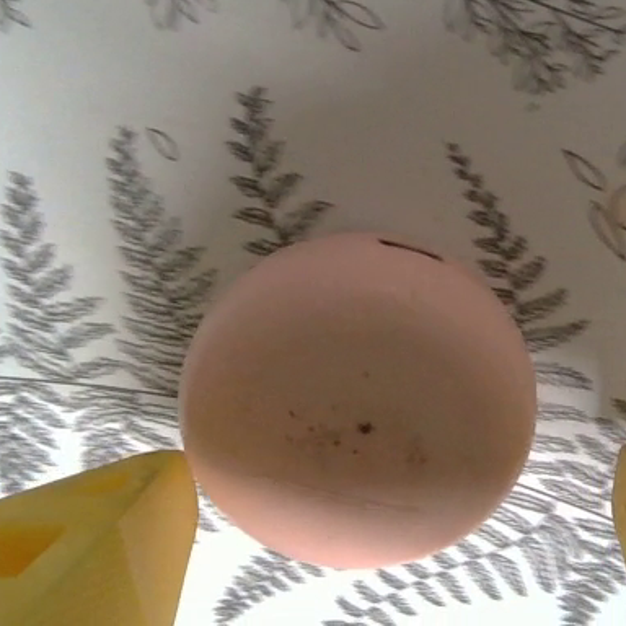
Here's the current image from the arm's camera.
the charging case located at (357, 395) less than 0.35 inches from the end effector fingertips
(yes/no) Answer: no
